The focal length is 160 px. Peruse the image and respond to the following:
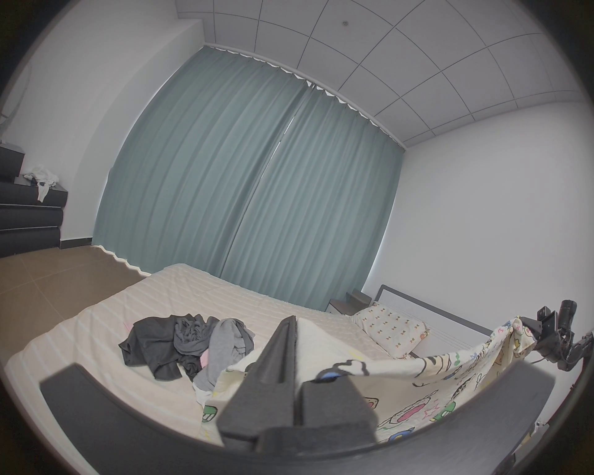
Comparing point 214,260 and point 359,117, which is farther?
point 359,117

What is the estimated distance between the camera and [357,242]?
1.863 m

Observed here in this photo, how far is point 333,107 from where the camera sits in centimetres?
166.7

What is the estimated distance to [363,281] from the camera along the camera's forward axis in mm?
1944

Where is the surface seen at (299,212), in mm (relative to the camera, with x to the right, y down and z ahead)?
(35, -259, 1634)

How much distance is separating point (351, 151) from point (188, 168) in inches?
71.52

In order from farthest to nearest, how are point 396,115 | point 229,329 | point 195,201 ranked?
point 396,115, point 195,201, point 229,329

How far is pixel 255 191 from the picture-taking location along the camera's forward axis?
1498 millimetres

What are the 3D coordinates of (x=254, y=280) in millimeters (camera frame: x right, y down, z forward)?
(-417, 427, 1556)

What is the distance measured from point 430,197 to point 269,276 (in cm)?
196.9

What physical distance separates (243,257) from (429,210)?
2.007 meters

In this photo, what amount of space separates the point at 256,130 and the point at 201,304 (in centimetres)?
162.1

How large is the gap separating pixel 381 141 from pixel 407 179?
0.652 metres

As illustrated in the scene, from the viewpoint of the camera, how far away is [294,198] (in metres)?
1.610

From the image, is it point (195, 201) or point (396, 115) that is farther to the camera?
point (396, 115)

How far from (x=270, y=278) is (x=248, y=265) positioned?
0.845 ft

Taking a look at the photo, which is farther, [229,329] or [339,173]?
[339,173]

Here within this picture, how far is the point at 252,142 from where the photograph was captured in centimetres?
144.3

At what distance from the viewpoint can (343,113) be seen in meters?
1.710

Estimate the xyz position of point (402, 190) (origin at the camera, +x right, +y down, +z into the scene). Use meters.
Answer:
(1.444, -0.637, 1.885)

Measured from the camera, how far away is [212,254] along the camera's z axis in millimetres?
1416

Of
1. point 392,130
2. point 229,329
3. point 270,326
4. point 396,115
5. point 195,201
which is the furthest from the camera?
point 392,130

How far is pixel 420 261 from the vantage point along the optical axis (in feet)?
4.360
